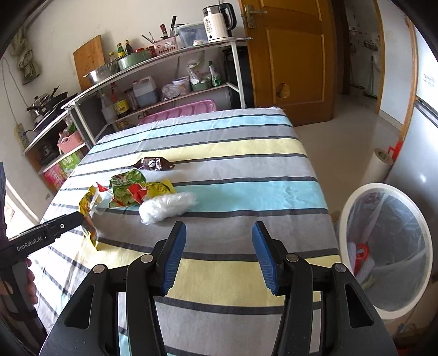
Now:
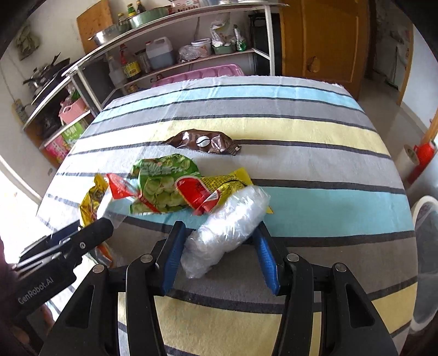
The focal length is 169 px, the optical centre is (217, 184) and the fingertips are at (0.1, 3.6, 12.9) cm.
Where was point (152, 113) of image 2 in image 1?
[129, 147]
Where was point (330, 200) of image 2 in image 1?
[221, 190]
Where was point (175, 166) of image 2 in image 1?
[132, 178]
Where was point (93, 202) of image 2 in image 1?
[88, 201]
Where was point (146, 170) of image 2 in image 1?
[115, 184]
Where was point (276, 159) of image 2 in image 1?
[193, 170]
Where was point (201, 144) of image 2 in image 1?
[150, 165]
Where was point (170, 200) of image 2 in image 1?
[130, 199]
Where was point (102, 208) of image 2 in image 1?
[91, 205]
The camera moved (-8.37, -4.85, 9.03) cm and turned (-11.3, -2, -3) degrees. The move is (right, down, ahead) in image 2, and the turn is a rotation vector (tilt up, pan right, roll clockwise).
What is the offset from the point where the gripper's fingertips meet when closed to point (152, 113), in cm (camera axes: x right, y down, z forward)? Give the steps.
Same point in image 1: (129, 147)
Lens distortion: too large to triangulate
Depth: about 25.6 cm
Right of the camera: about -11.1 cm
Down from the camera: about -12.0 cm
Offset = (right, down, depth) - fingertips = (-11.1, -12.0, 25.6) - (0.1, 3.6, 12.9) = (-11.2, -15.6, 12.7) cm
Would the fingertips close on that exact spot? no
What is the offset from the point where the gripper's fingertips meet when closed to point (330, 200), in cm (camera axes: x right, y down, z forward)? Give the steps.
Same point in image 1: (221, 190)
Lens distortion: too large to triangulate
Depth: about 12.2 cm
Right of the camera: about 9.8 cm
Down from the camera: about 1.4 cm
Offset = (right, down, depth) - fingertips = (9.8, 1.4, 12.2) - (0.1, 3.6, 12.9) = (9.7, -2.2, -0.7) cm
Would the fingertips close on that exact spot? no
